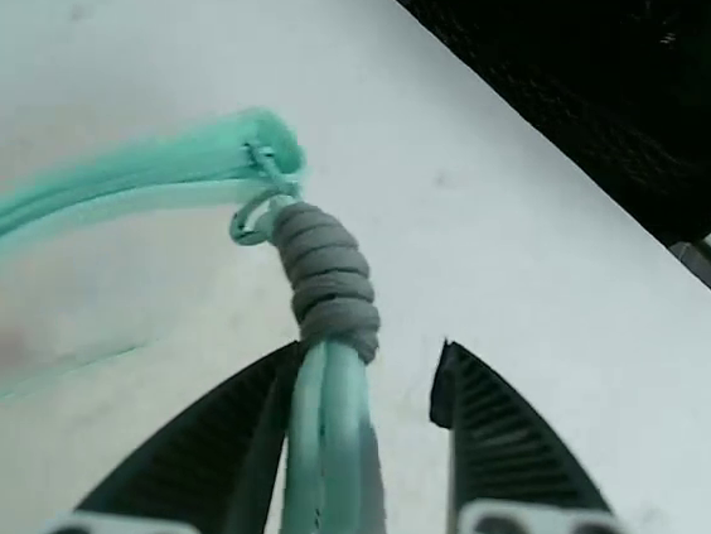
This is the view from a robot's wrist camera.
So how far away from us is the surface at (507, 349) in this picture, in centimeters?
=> 39.1 cm.
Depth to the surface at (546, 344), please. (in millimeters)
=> 400 mm.
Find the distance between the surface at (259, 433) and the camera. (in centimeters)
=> 10.3 cm.
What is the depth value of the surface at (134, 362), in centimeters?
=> 32.6 cm.
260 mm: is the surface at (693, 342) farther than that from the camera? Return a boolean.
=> True
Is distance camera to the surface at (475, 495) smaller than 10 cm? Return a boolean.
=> True
